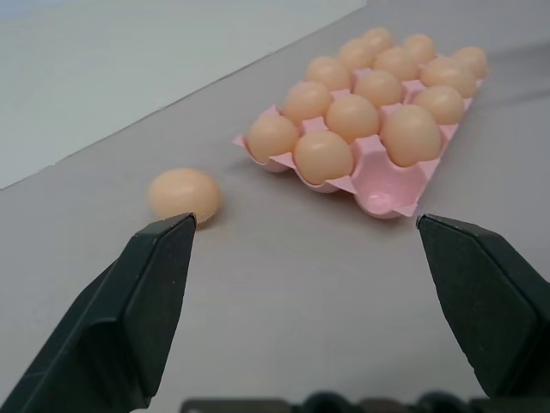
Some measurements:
Query: Depth estimate for the point at (219,71), please.
[1] 38.2 cm [2] 71.7 cm
Result: 1
Query: Please report the distance between the lens and the egg at (184,193).
[1] 39.0 cm [2] 20.5 cm
Result: 2
Query: How far away from the viewer does the point at (363,147) sit?
[1] 78.8 cm [2] 22.9 cm [3] 12.4 cm [4] 42.5 cm
Result: 2
Query: Compute the depth of the point at (500,352) in camera coordinates.
[1] 3.2 cm [2] 6.8 cm [3] 1.5 cm [4] 0.7 cm
Result: 2
Query: Estimate the distance from the camera to the point at (331,100).
[1] 50.6 cm [2] 26.0 cm
Result: 2
Query: distance camera the point at (395,185)
[1] 12.0 cm [2] 23.3 cm
Result: 2
